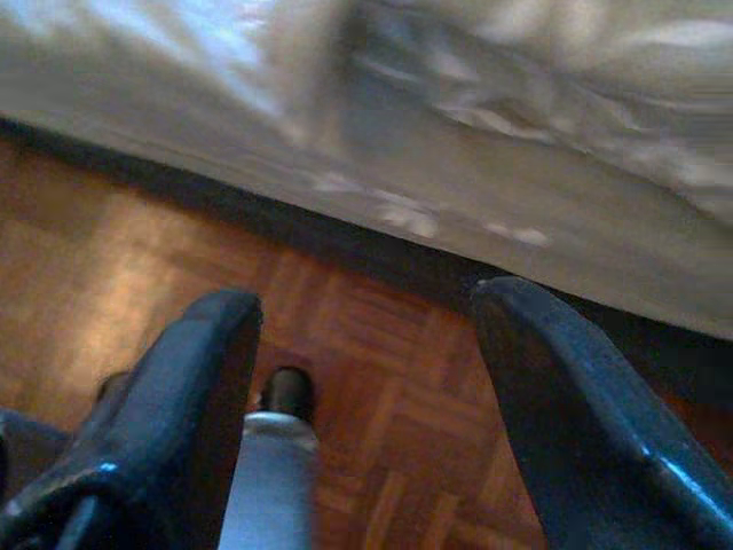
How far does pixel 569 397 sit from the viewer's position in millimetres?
66

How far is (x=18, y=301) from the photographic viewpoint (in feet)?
2.15

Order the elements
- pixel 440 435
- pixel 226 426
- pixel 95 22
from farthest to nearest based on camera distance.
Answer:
pixel 440 435 > pixel 95 22 > pixel 226 426

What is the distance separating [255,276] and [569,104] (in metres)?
0.52

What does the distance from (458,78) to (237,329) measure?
7.33 inches

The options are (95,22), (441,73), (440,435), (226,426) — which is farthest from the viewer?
(440,435)

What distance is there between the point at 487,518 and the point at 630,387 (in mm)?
689

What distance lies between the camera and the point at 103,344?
25.58 inches

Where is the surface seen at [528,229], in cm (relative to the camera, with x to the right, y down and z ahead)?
(12.0, -2.9, 33.5)

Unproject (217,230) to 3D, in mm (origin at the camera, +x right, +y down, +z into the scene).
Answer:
(-205, -56, 655)

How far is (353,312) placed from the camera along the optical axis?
65.4 centimetres

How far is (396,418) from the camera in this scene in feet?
2.13

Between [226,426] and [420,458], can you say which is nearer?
[226,426]

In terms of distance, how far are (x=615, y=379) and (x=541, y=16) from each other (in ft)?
0.46

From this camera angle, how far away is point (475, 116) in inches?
9.68

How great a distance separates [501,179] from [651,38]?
0.14 m

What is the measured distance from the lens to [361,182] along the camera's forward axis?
34.2 centimetres

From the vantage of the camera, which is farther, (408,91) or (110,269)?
(110,269)

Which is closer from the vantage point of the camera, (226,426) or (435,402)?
(226,426)

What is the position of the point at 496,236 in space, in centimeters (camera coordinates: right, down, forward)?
(10.4, -2.6, 36.1)

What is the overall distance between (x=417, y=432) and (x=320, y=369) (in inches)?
6.37

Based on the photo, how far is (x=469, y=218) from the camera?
34.7 centimetres

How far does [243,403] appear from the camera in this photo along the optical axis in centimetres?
8.7
